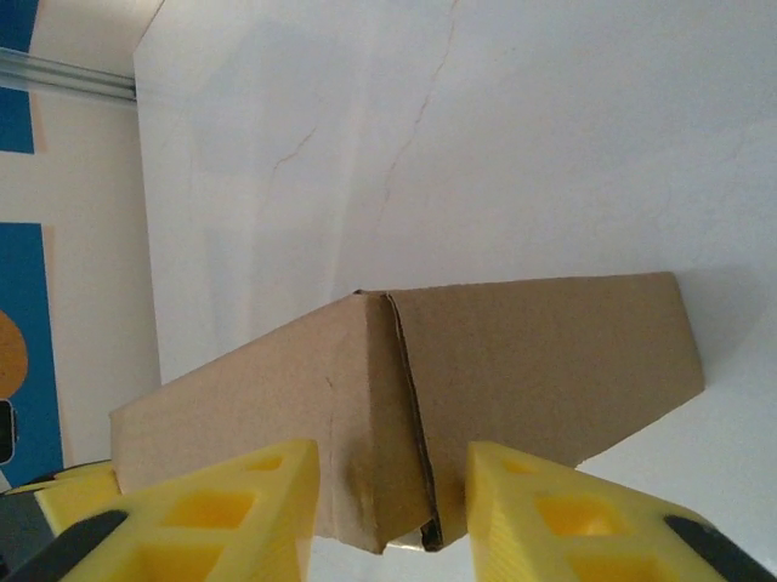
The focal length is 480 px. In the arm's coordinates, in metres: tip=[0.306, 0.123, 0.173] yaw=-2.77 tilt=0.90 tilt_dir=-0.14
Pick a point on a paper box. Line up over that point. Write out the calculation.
Paper box: at (548, 358)
Going straight down, the gripper lands at: (393, 461)
Offset right in the image ≈ 0.001 m
Offset up in the image ≈ 0.013 m
Image right, in the arm's axes = (cos(yaw), sin(yaw)) = (cos(-2.77), sin(-2.77)) = (-0.932, -0.363)
Image up, in the arm's axes = (-sin(yaw), cos(yaw)) = (0.363, -0.932)
Move = offset right · image right + offset up · image up = 0.001 · (-0.932, -0.363) + 0.013 · (0.363, -0.932) = (0.004, -0.012) m
Target = tip + move = (0.306, 0.123) + (0.004, -0.012) = (0.310, 0.111) m
Distance to move = √(0.004² + (-0.012)²) = 0.013 m
Already lined up (within 0.02 m)? 0.013 < 0.02, so yes
